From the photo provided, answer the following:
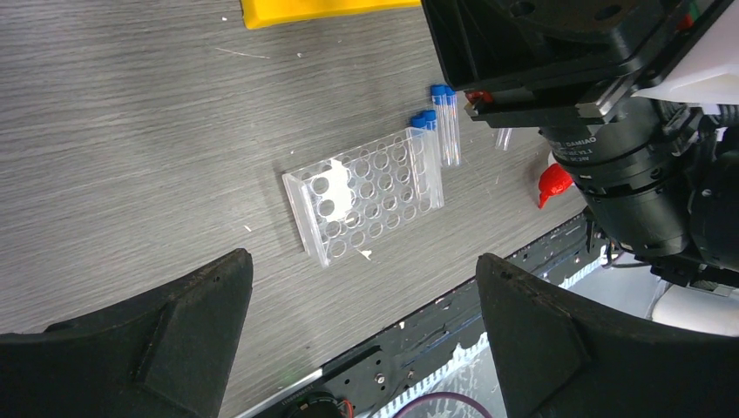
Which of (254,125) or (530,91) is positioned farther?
(254,125)

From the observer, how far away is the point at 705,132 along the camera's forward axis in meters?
0.179

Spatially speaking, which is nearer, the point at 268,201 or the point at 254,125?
the point at 254,125

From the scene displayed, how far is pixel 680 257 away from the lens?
0.209 meters

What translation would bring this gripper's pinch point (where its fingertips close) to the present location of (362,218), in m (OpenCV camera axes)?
(-0.004, -0.012, 0.190)

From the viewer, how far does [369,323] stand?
0.400 m

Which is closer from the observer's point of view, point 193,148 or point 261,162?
point 193,148

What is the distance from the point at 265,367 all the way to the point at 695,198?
1.091 ft

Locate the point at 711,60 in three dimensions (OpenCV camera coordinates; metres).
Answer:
(0.109, -0.048, 0.119)

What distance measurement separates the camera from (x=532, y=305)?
0.319ft

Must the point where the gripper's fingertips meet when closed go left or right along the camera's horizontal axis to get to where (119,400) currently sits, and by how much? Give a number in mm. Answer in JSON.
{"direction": "left", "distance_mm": 44}

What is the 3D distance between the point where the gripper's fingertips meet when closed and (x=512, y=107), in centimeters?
10.3

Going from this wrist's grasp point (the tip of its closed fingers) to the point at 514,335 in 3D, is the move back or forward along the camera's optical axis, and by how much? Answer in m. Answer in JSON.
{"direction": "back", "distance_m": 0.040}

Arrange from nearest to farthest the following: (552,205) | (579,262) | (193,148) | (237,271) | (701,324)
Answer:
(237,271)
(193,148)
(552,205)
(579,262)
(701,324)

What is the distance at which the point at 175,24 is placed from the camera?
0.766 ft

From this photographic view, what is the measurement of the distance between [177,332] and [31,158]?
0.201m

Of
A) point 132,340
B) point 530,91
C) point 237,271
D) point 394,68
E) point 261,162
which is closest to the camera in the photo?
point 132,340

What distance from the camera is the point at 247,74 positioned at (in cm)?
26.5

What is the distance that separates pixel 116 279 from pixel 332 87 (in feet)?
0.689

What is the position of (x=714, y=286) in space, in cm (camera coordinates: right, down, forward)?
(19.9, 4.3, 21.5)

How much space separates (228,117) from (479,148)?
0.269m

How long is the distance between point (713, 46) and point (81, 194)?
31.3 cm

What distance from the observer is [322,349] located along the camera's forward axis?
0.373 meters

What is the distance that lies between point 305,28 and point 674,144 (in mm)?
239

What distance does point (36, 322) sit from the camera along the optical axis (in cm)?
23.7

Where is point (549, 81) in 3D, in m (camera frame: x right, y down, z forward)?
(0.073, -0.053, 0.151)

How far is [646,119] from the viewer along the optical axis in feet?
0.527
